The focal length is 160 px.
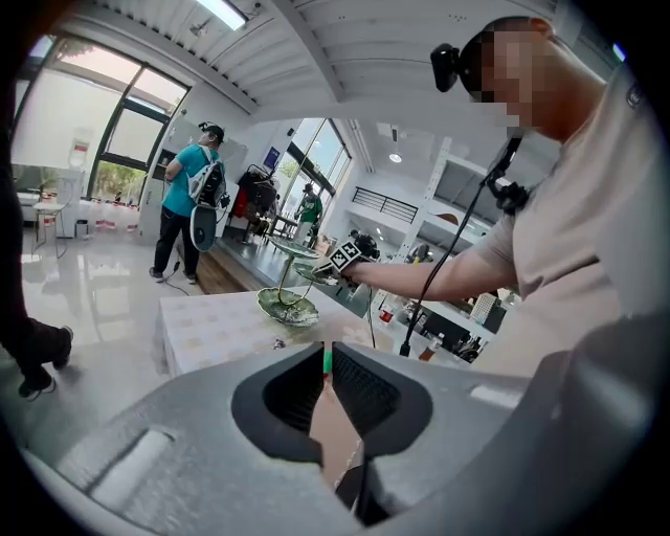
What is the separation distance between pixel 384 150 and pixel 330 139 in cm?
223.3

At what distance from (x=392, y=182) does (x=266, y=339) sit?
7.50 m

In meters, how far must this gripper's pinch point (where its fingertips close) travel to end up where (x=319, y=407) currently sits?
0.32

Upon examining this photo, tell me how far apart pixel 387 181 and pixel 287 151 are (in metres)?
4.59

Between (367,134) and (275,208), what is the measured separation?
14.617 ft

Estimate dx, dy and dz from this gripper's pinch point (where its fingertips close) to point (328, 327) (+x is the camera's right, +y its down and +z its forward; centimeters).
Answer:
(-2.1, 21.0, 53.7)

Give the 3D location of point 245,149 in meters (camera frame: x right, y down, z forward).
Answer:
(-1.506, -2.046, 2.214)

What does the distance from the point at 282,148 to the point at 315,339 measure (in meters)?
4.18

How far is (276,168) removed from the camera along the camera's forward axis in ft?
11.16

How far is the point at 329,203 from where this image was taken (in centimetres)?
636.6

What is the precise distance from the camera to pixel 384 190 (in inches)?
250.25

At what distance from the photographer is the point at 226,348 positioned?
32.8 centimetres

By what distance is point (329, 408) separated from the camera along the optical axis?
0.29 meters

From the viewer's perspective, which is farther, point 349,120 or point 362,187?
point 362,187

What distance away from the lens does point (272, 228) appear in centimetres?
386.9

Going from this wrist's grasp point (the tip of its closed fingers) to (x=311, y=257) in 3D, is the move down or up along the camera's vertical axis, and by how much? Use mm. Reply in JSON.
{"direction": "up", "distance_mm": 80}

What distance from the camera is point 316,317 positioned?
589 millimetres

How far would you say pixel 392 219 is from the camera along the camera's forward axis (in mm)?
6313

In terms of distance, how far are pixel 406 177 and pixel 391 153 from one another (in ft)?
4.14

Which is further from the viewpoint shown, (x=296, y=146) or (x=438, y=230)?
(x=296, y=146)

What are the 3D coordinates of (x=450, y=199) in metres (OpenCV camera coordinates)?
(1.052, -0.583, 1.145)

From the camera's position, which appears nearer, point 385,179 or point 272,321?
point 272,321

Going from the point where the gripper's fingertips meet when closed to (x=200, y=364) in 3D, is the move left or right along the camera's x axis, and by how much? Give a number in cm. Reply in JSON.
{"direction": "left", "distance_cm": 28.8}

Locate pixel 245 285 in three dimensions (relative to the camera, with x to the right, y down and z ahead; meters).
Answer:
(-1.004, 0.234, 1.716)

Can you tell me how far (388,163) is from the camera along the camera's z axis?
6.17 metres

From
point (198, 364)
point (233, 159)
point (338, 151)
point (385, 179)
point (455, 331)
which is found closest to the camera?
point (198, 364)

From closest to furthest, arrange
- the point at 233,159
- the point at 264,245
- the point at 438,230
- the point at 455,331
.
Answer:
the point at 438,230
the point at 455,331
the point at 233,159
the point at 264,245
